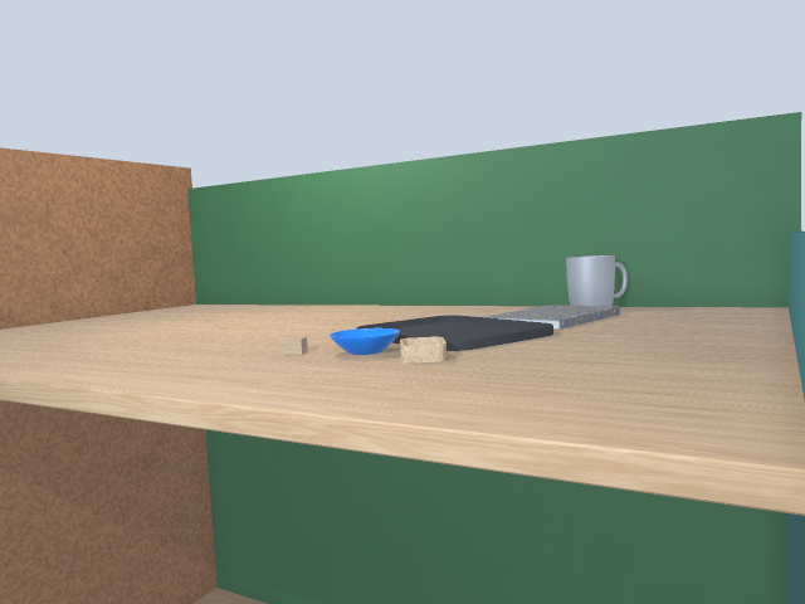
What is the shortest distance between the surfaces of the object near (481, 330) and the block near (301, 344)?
12.9cm.
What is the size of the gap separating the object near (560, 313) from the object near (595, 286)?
1.3cm.
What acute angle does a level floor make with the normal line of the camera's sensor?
5 degrees.
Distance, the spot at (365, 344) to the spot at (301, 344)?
11.0cm.
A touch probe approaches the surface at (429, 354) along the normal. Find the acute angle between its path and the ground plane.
0 degrees.
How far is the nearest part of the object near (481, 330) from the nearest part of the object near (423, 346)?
1.6cm.
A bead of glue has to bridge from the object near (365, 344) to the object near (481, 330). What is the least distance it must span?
2.8cm.
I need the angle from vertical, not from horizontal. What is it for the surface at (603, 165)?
0 degrees.
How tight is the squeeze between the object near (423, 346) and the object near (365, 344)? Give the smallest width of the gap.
1.7cm.
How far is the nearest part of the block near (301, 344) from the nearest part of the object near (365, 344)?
4.4cm.
